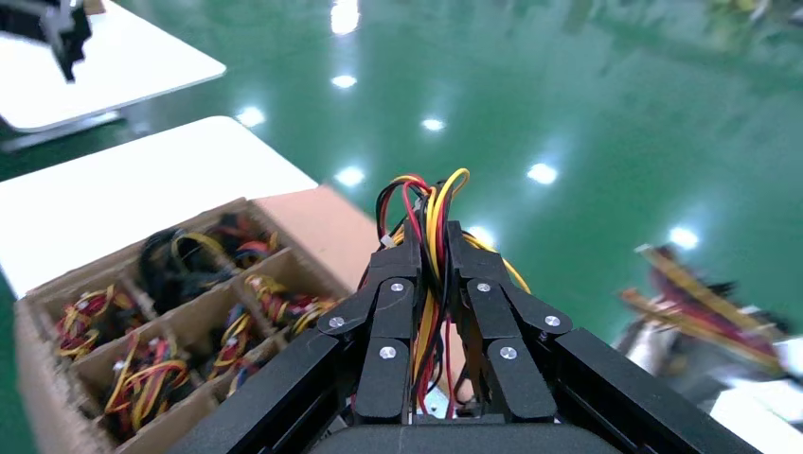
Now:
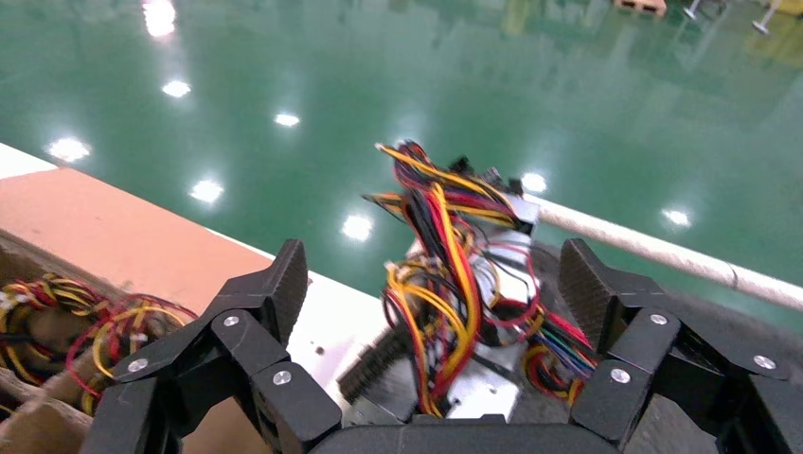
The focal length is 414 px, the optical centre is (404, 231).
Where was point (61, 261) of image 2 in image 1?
[340, 282]
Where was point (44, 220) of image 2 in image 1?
[323, 240]
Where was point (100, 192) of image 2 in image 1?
[355, 218]
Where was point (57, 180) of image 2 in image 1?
[322, 198]
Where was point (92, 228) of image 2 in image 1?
[356, 254]
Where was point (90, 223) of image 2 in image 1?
[354, 249]
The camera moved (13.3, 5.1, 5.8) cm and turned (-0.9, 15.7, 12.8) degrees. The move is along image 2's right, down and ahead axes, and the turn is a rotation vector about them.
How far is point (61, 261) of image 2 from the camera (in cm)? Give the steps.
Match in image 1: (340, 282)
Lens distortion: small
With the camera's turn undone = (340, 282) rotated by (0.9, -15.7, -12.8) degrees = (231, 307)
Shift in x = 231 - 61 = 170 px
Pixels from centre = 231 - 404 = -173 px
Depth = (focal length · move right - pixels from centre · move ahead) / shift = (414 · 13.3 - (-173) · 5.8) / 170 = (5506.2 - (-1003.4)) / 170 = 6509.6 / 170 = 38.3 cm
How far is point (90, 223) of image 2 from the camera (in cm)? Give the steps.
Match in image 1: (354, 249)
Lens distortion: small
With the camera's turn undone = (354, 249) rotated by (0.9, -15.7, -12.8) degrees = (238, 268)
Shift in x = 238 - 90 = 148 px
Pixels from centre = 238 - 404 = -166 px
Depth = (focal length · move right - pixels from centre · move ahead) / shift = (414 · 13.3 - (-166) · 5.8) / 148 = (5506.2 - (-962.8)) / 148 = 6469 / 148 = 43.7 cm
